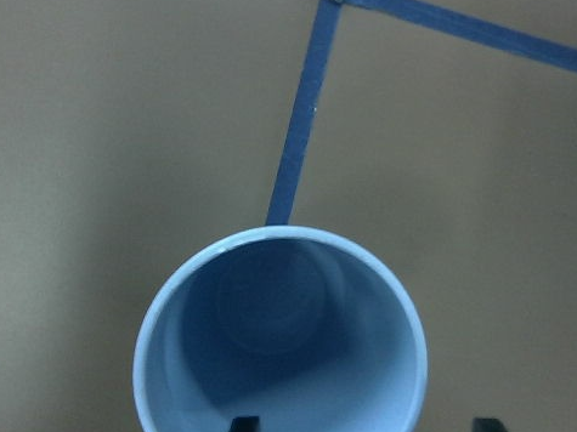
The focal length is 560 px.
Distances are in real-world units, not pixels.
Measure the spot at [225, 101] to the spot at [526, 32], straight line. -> 5.6 inches
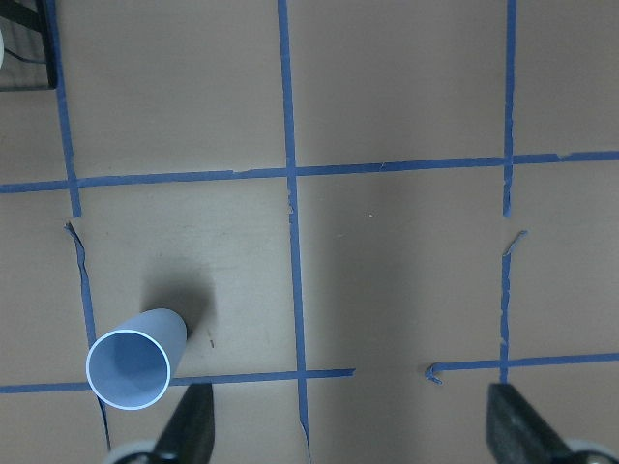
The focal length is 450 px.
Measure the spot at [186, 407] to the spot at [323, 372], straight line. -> 16.8 inches
